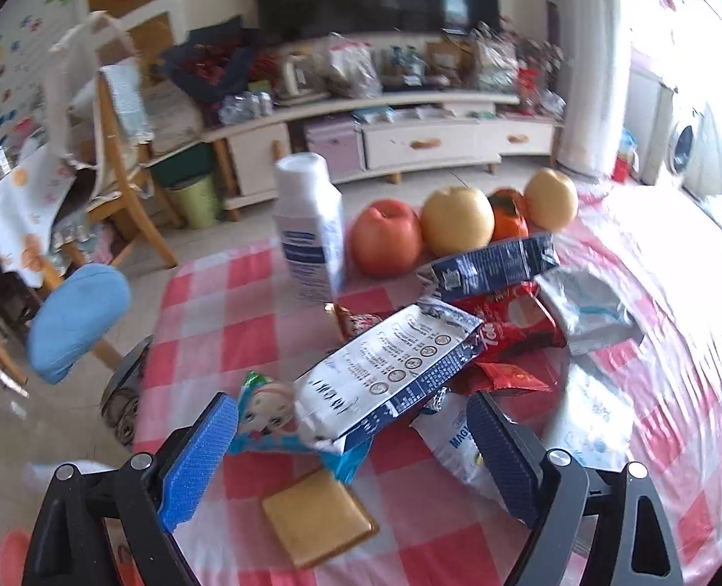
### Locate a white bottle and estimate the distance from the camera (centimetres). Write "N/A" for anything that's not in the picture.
(309,230), 23.9 cm

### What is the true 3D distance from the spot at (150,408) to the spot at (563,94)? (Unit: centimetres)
207.9

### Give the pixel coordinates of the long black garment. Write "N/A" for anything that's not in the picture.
N/A

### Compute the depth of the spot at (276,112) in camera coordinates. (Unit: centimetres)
104.9

